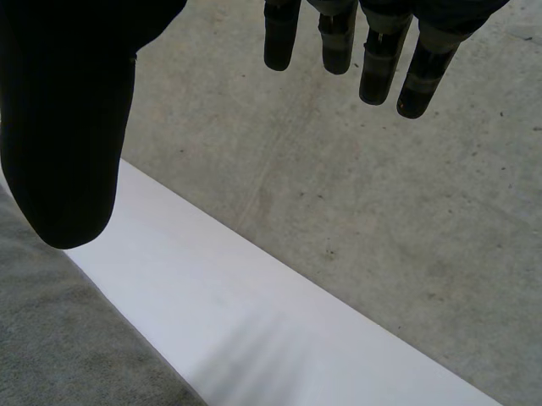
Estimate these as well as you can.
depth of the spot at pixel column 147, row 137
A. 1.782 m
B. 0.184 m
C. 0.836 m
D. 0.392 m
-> C
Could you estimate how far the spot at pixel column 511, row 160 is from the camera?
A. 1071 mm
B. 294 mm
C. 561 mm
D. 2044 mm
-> C
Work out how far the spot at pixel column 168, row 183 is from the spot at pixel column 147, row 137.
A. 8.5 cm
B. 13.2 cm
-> B
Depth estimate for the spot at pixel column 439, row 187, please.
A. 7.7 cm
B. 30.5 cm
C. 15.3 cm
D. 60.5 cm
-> D
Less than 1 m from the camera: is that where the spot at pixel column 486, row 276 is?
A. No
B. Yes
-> B
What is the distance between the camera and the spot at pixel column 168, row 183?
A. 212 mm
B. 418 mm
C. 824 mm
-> C
